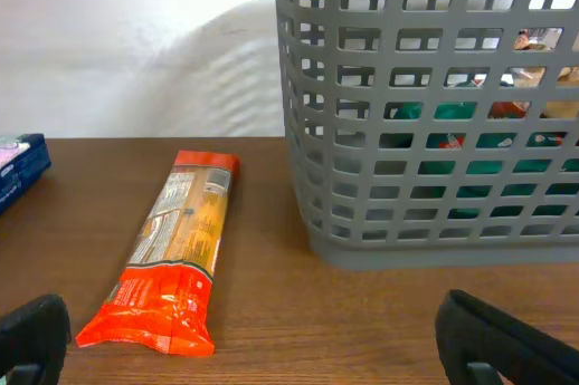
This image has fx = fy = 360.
1. My fingers vs the orange packet at <154, 307>: how far apart, left to right?
A) right 77 mm
B) left 77 mm
B
2. How far past the fingertips, in the pointing direction, is the orange packet at <154, 307>?
A) 128 mm
B) 88 mm
C) 272 mm
D) 187 mm
A
